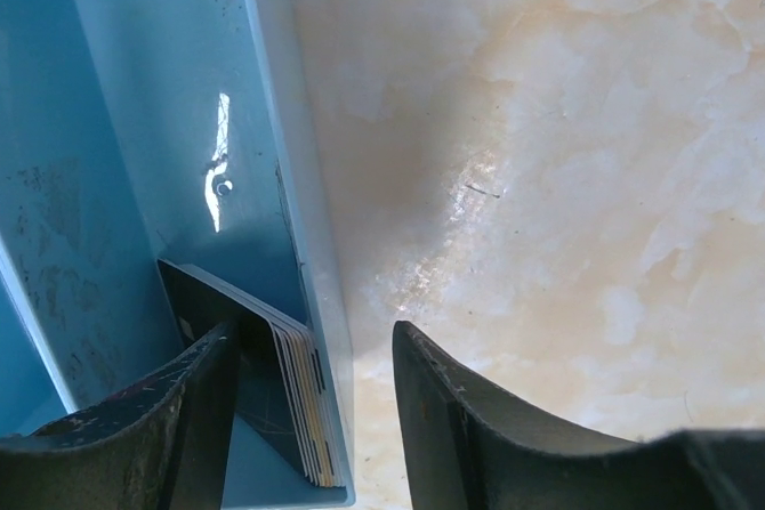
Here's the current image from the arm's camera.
Query: Compute the depth of the tray seen at (177, 122) in camera coordinates. In meters, please.
Result: 0.174 m
Query: Q: lateral offset of the tray seen at (177, 122) from the end effector's fingertips. In meters, please.
Result: 0.050 m left
